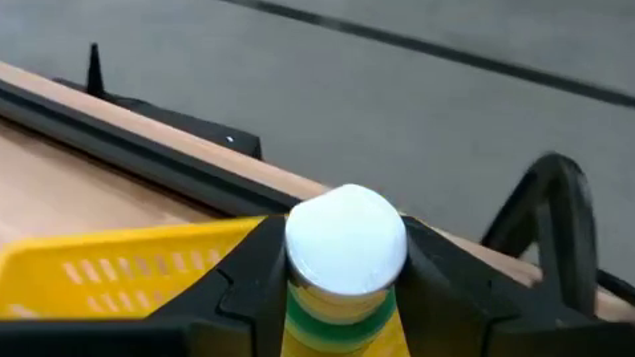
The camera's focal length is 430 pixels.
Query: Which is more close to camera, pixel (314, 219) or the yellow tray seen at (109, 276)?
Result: Pixel (314, 219).
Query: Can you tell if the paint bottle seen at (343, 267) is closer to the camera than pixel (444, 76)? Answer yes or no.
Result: Yes.
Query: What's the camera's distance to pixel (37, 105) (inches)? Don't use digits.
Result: Ten inches.
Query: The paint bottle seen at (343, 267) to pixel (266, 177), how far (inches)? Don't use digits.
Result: Six inches.
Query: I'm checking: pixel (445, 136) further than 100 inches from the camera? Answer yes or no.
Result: No.
